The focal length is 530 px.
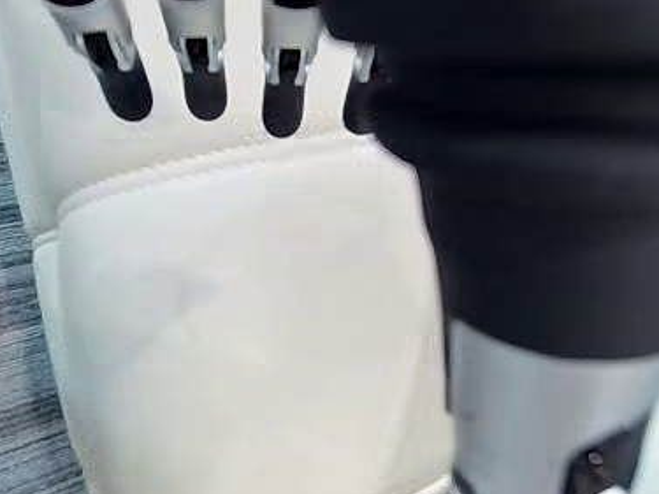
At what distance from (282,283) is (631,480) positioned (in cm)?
18.8

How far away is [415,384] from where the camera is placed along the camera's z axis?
0.274 m

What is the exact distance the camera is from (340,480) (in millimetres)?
248

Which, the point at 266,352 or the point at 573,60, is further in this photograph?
the point at 266,352

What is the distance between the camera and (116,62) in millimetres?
130

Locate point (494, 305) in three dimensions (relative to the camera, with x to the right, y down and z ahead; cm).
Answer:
(1.7, 0.6, 5.7)

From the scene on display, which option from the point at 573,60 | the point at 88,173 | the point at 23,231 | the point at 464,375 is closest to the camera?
the point at 573,60

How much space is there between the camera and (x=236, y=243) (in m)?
0.243

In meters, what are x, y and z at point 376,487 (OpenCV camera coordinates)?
(0.022, 0.114, 0.256)

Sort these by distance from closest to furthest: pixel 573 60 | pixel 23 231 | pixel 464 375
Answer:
pixel 573 60 → pixel 464 375 → pixel 23 231

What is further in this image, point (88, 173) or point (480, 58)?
point (88, 173)

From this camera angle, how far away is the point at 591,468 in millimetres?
66

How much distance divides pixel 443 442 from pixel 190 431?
12.9 centimetres

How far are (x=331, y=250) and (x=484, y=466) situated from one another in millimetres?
194

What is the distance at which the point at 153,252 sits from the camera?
23.5 centimetres

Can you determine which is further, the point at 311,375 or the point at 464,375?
the point at 311,375

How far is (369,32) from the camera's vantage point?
54 millimetres

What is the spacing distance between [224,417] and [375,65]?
0.204 meters

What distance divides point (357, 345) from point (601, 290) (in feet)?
0.704

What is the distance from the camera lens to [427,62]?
52 mm

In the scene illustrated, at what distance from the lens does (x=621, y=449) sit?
65 mm

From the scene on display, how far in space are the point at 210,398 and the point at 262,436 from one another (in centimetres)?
2.9

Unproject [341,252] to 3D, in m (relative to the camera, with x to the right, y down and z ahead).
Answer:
(0.005, 0.002, 0.265)
